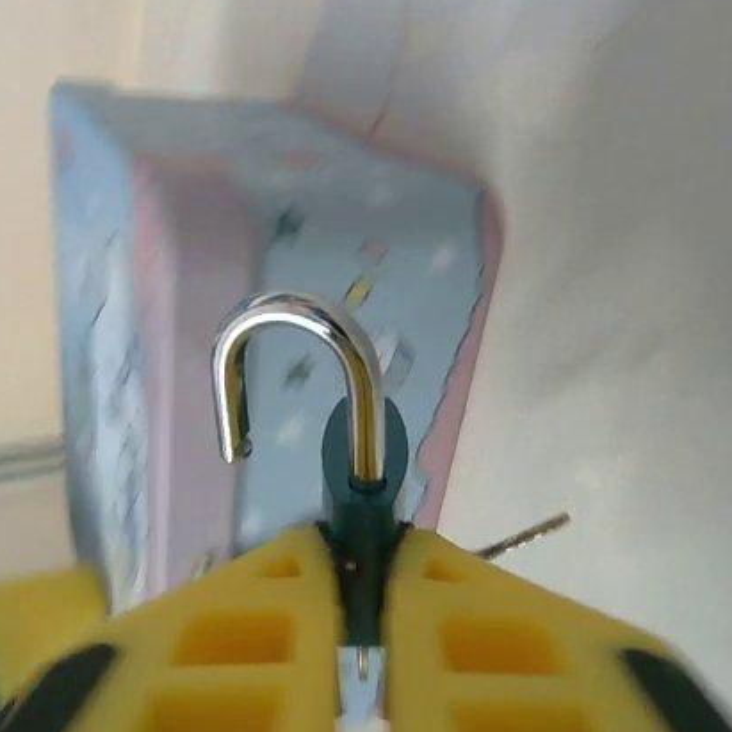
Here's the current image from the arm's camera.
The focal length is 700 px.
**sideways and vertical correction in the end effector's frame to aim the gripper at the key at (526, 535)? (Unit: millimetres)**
To line the gripper up with the key at (526, 535) in its own frame, it should move 35 millimetres right and 39 millimetres down.

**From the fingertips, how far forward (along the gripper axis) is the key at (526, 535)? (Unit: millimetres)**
48 millimetres along the approach axis.

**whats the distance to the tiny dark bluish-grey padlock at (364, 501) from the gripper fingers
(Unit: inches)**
Around 0.7 inches to the tiny dark bluish-grey padlock at (364, 501).

